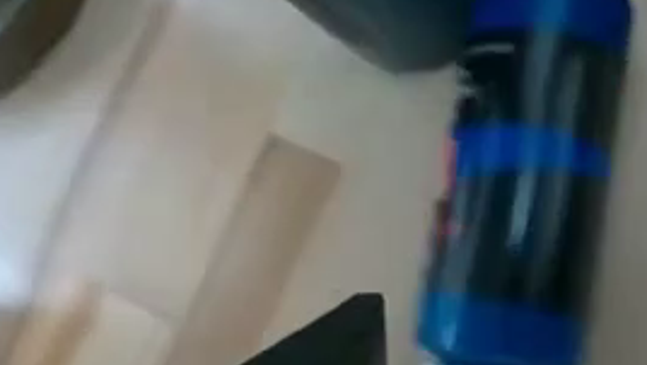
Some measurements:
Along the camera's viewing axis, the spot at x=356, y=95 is 8 inches out.
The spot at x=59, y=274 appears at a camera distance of 9 inches.
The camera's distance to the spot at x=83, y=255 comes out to 9 inches.
